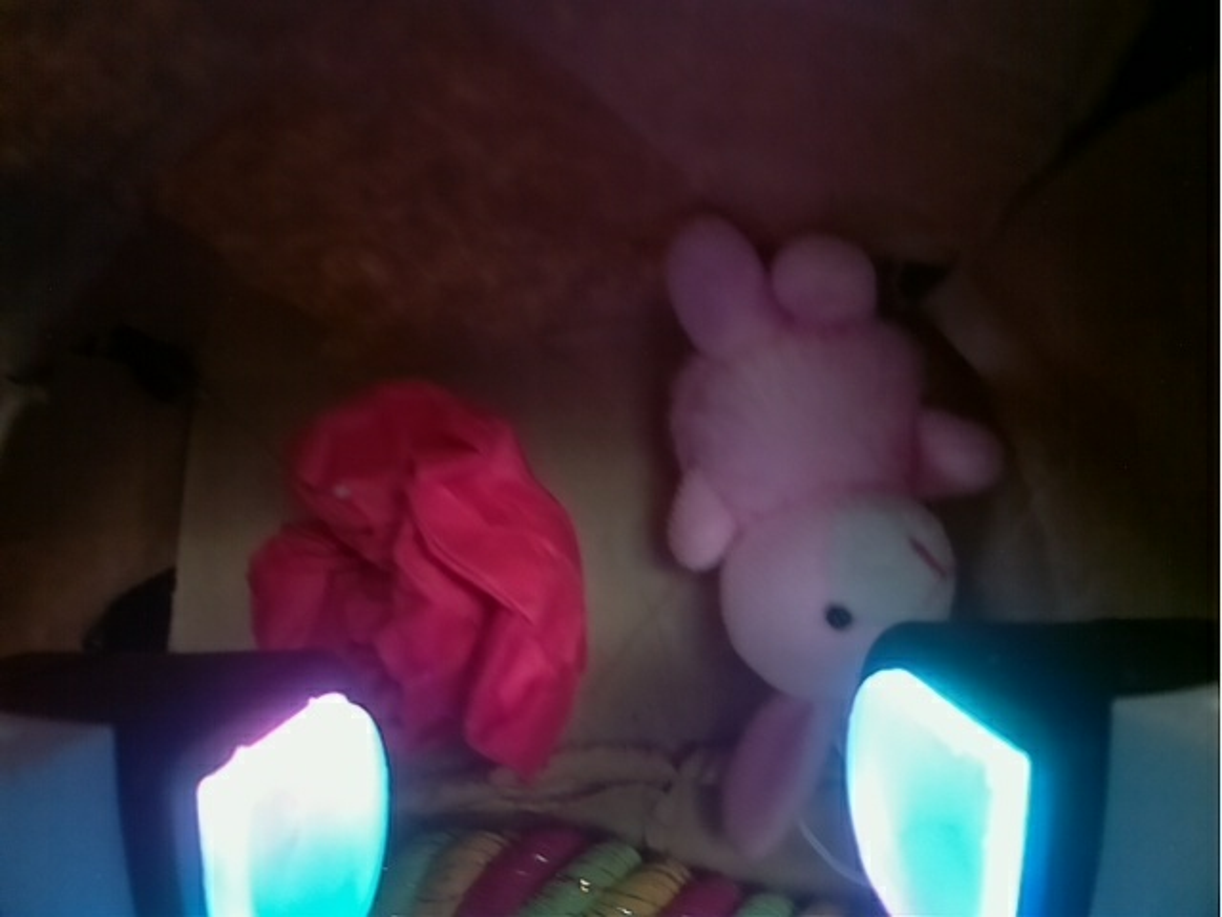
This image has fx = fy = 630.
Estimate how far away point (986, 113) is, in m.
0.080
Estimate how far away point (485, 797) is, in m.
0.124
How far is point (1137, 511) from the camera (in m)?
0.097
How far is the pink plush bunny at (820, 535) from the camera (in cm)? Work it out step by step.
Actual size ≈ 4.6 cm
Opposite edges: (669, 537), (944, 535)
Size in pixels = sqrt((944 - 669)^2 + (537 - 535)^2) = 275 px
Depth = focal length * actual size / size in pixels = 630 * 4.6 / 275 = 10.5 cm
